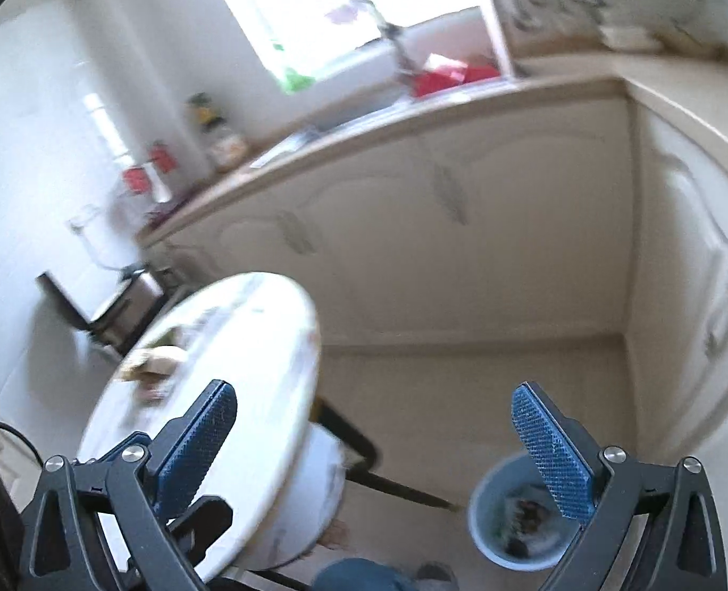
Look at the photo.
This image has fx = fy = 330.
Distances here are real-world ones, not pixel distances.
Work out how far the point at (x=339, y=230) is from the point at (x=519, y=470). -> About 75 cm.
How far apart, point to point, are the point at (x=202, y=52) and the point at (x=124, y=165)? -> Looks like 67 cm.
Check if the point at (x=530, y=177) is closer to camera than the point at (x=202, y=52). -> Yes
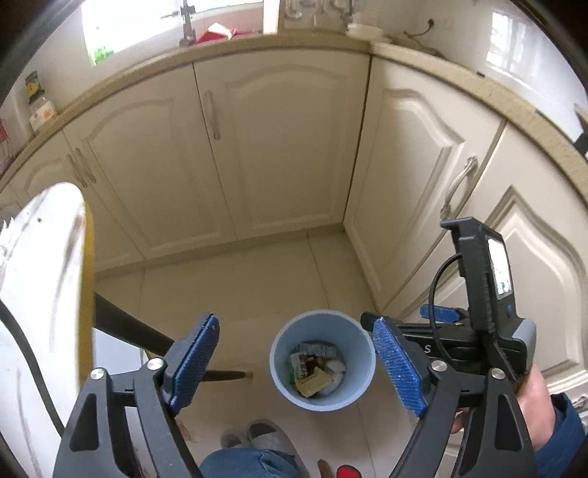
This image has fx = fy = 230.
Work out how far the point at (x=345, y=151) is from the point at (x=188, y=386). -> About 75 cm.
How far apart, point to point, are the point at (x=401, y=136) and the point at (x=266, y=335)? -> Looks like 76 cm.
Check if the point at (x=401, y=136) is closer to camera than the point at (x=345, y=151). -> Yes
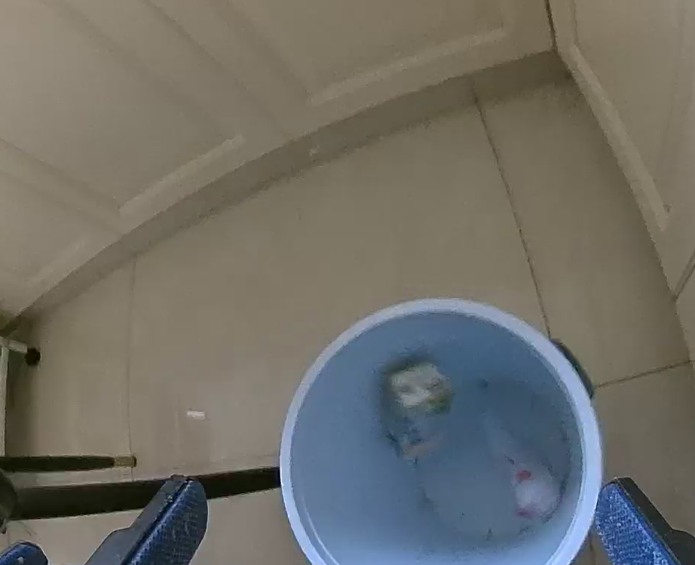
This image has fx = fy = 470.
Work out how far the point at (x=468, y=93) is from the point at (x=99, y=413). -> About 98 cm.
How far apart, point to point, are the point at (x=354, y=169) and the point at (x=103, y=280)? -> Looks like 69 cm.
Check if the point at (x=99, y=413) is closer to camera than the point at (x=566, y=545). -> No
